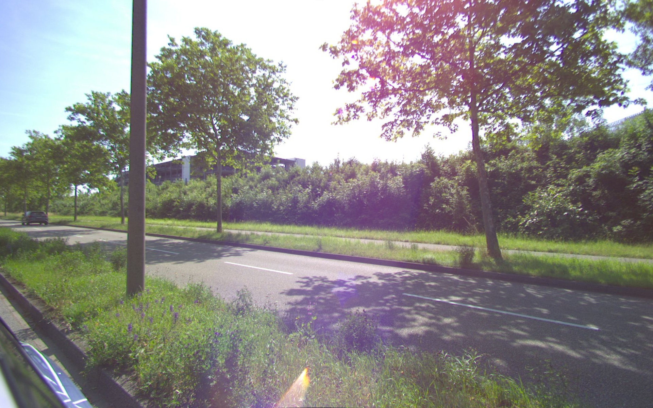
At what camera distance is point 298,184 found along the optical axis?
34.9 meters

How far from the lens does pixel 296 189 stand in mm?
32361

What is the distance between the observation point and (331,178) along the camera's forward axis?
3168 cm

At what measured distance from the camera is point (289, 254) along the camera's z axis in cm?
1262

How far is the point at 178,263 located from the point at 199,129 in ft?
37.0

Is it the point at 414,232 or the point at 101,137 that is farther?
the point at 101,137

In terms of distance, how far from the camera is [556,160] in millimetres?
21360

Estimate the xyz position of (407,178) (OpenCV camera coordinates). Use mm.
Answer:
(6488, -1762, 25511)

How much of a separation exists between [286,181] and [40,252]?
3078 cm

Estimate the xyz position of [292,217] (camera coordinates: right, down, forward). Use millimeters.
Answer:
(-2656, 1280, 30764)

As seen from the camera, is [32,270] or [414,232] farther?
[414,232]

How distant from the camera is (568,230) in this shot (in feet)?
55.1

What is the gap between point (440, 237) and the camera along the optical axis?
1832 centimetres

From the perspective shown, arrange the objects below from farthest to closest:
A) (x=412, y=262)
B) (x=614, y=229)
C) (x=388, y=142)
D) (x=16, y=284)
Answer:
(x=614, y=229) > (x=388, y=142) > (x=412, y=262) > (x=16, y=284)

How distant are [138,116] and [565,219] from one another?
1954 cm

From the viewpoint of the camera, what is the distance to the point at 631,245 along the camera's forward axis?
1478 cm

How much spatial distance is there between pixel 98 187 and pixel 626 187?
162 feet

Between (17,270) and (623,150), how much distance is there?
26.5 meters

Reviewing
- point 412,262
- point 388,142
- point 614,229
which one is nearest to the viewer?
point 412,262

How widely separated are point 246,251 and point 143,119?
942 centimetres

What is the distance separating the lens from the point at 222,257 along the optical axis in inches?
463

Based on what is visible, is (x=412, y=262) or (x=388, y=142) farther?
(x=388, y=142)

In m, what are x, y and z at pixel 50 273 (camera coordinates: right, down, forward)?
(-5.18, 1.32, 6.50)
